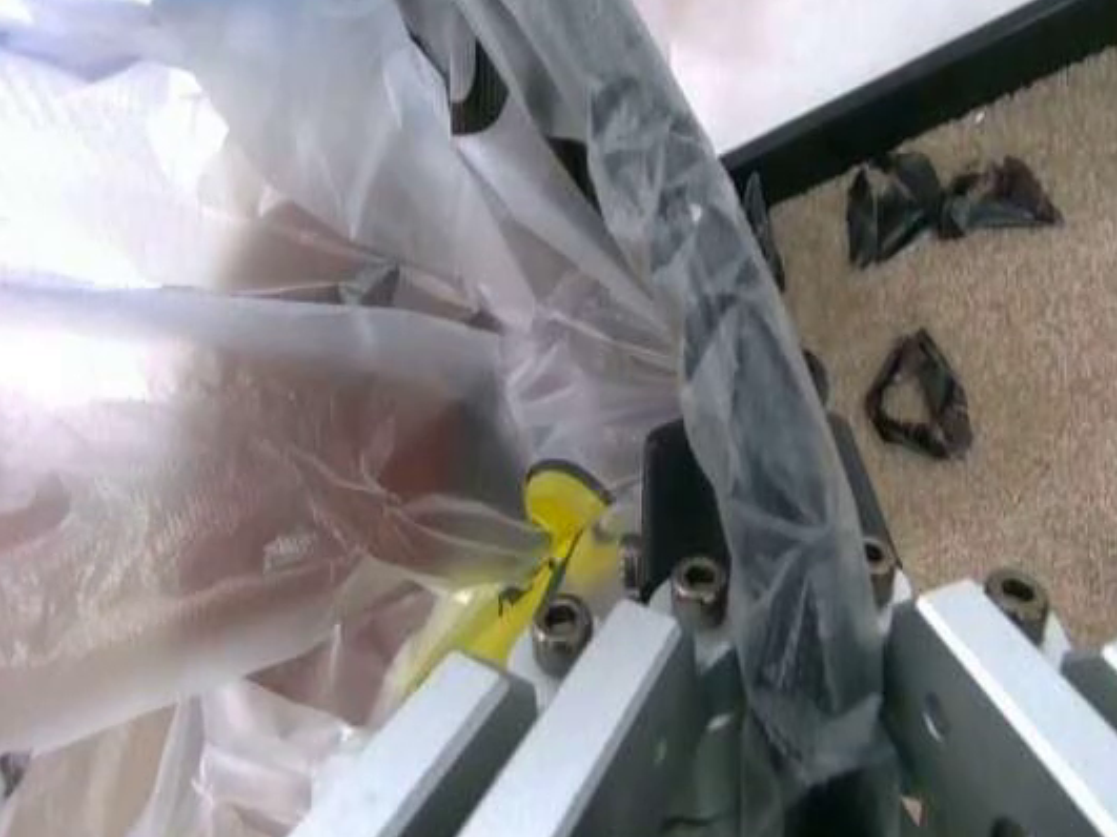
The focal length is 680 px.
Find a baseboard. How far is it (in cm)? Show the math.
Pixel: (981, 53)
Edge pixels: (1023, 6), (1054, 73)
Size in the image = √((1054 - 1023)² + (73 - 6)²) = 74 px
Real size ≈ 4.5 cm
Depth = focal length · real size / size in the image = 680 · 4.5 / 74 = 41.4 cm
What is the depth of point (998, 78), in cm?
44.0
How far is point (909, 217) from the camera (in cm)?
45.5
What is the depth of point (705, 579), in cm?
9.6
